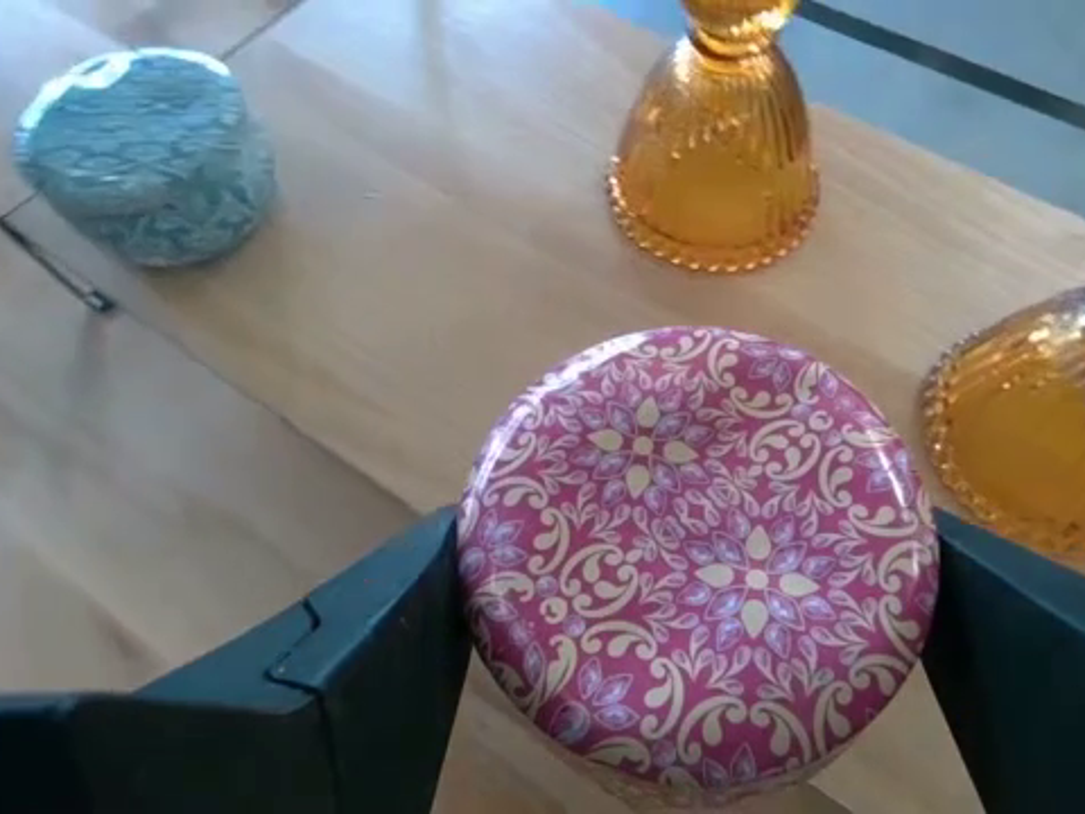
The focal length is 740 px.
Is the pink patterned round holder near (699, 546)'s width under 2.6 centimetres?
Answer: nope
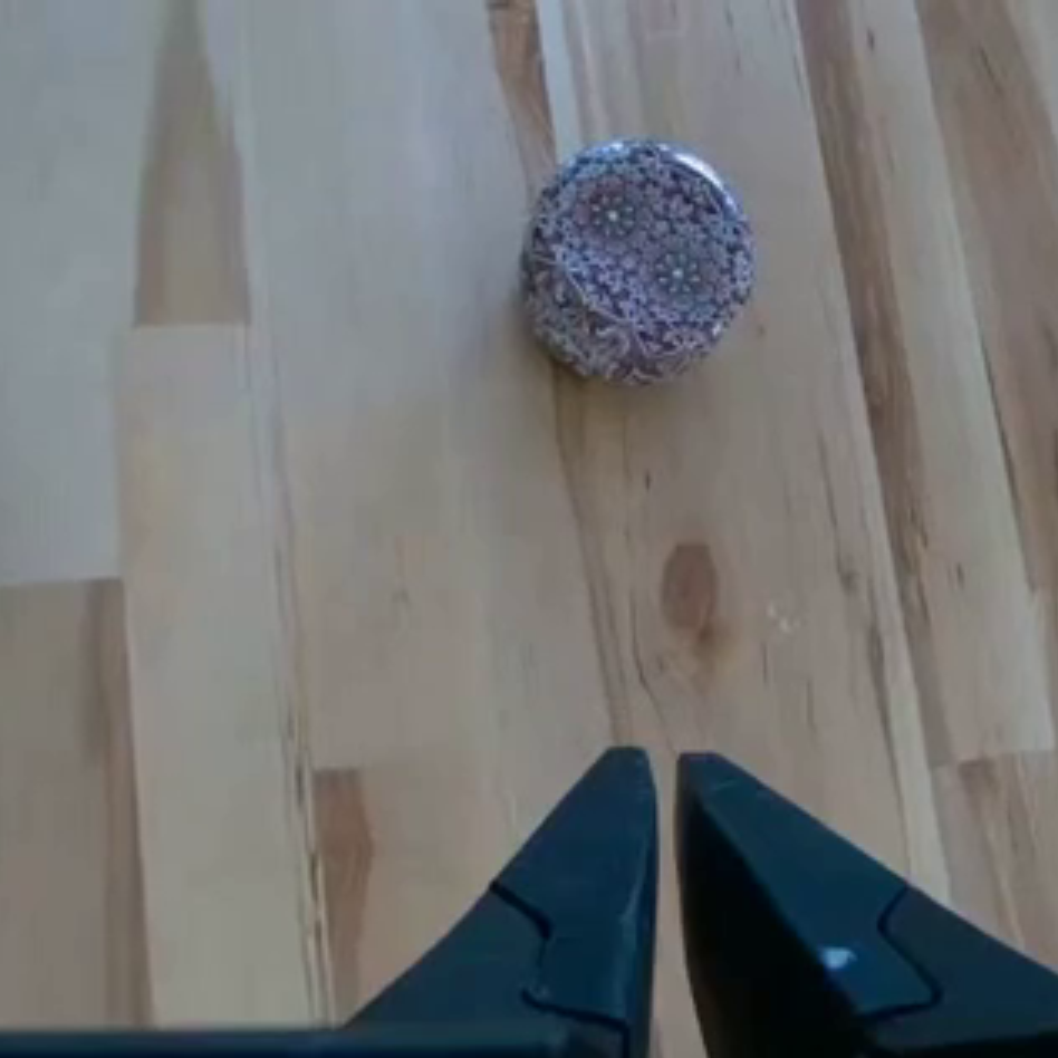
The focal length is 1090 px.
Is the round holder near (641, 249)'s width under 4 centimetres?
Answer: nope
